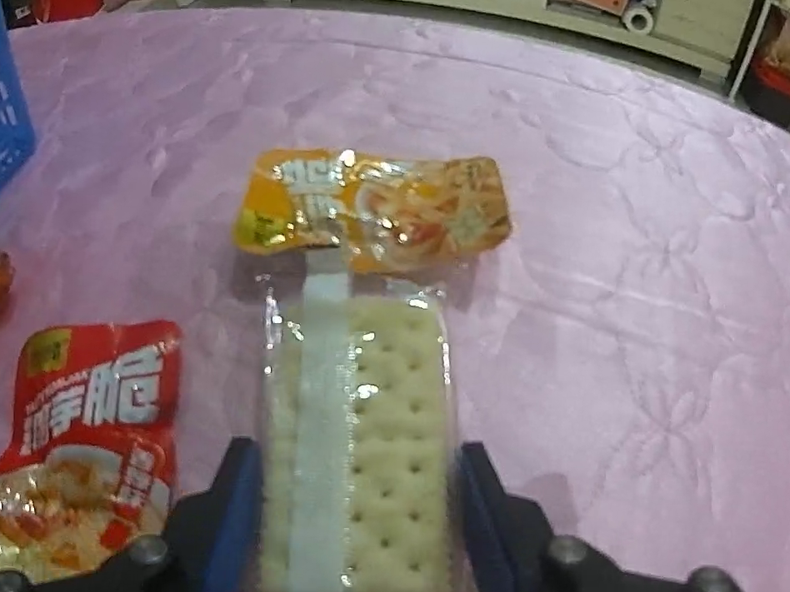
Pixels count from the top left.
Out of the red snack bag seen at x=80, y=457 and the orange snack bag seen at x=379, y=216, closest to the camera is the red snack bag.
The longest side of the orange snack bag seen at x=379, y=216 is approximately 87mm.
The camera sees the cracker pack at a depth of 118mm.
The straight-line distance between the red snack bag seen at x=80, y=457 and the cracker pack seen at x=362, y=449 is 75mm.
